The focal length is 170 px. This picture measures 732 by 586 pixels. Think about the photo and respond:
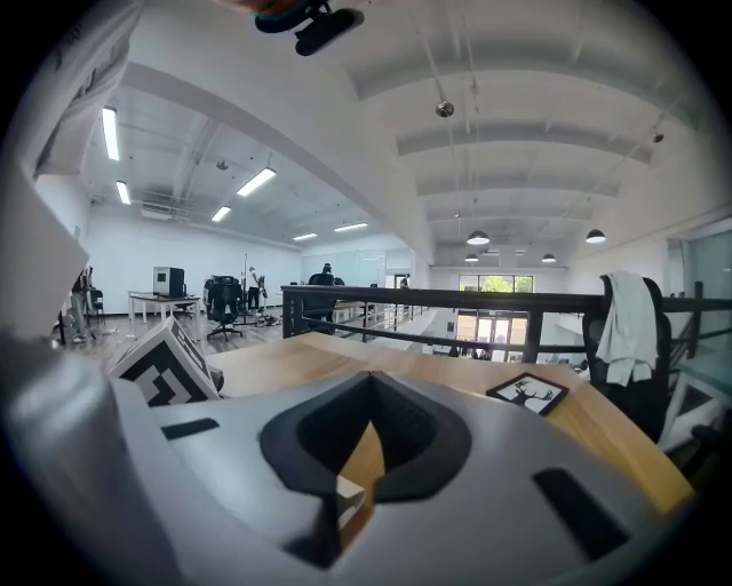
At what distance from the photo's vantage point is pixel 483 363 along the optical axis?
53.3 centimetres

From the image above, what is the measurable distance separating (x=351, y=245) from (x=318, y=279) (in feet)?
12.201

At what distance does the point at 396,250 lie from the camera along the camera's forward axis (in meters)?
5.108

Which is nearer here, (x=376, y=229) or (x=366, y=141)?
(x=366, y=141)

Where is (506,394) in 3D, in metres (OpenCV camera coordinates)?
(0.338, 0.262, 0.320)

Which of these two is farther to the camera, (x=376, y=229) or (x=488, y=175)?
(x=376, y=229)

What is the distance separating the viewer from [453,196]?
3.841m

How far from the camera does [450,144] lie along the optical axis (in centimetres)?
235.6

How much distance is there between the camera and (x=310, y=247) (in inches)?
225.41

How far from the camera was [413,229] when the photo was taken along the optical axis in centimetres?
383.0

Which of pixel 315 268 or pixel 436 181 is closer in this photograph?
pixel 436 181

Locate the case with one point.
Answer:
[348, 499]

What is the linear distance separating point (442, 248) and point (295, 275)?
210.61 inches

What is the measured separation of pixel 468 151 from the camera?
2.489 metres

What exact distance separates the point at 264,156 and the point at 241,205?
258.2 centimetres

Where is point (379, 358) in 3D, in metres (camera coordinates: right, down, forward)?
(0.036, 0.260, 0.611)

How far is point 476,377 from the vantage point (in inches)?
17.46

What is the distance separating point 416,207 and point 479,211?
1.919 metres
